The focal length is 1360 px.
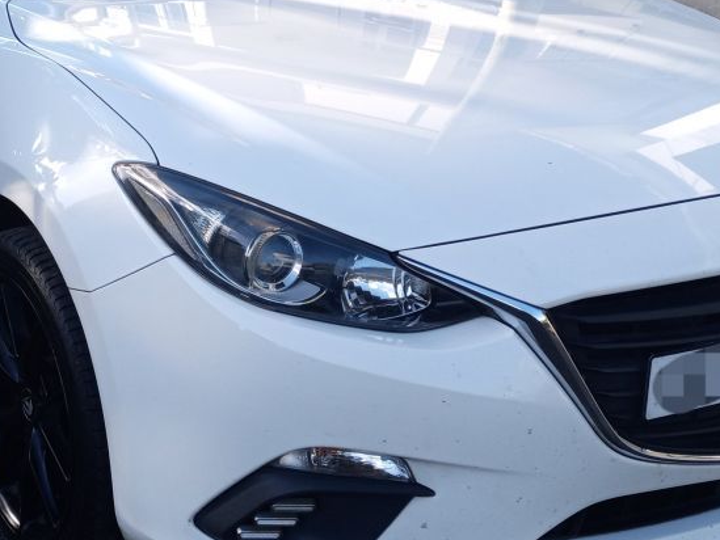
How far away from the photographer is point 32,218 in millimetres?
2647

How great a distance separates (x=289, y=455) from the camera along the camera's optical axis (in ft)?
7.73

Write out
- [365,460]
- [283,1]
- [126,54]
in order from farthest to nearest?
[283,1] → [126,54] → [365,460]

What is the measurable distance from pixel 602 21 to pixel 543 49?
40cm

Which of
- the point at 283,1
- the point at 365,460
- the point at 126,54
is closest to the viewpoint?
the point at 365,460

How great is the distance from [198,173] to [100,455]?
58cm

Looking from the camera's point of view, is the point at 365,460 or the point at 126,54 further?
the point at 126,54

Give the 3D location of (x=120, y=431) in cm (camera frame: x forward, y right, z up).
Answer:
(250, -44, -30)

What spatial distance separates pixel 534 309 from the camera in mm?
2318

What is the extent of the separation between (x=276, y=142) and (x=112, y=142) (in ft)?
1.04

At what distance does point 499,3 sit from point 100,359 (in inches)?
62.3

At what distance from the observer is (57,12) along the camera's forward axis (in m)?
3.03

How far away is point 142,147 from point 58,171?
0.21 meters

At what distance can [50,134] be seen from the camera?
266 cm

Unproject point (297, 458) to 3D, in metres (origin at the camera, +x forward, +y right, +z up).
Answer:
(2.36, -0.11, -0.32)

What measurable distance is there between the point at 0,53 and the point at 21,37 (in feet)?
0.19

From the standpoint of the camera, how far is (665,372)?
2443 millimetres

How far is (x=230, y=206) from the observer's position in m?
2.39

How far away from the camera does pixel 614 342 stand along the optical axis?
2.39 meters

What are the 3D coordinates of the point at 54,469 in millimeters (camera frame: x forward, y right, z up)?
(2825, -637, -417)

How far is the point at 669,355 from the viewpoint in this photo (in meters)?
2.44
